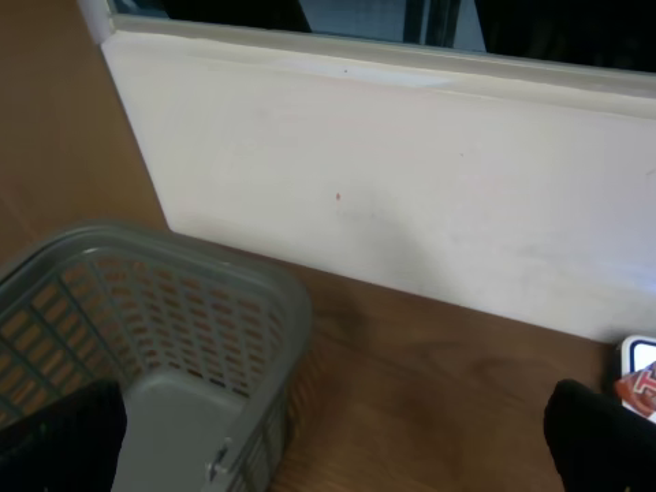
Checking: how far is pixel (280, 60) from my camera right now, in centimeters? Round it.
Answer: 55 cm.
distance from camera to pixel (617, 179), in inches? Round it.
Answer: 19 in.
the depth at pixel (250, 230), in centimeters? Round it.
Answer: 79 cm.
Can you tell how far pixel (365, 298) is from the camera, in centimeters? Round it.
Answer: 74 cm.
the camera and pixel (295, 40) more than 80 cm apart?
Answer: No.
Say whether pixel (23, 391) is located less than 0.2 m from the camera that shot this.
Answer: No.
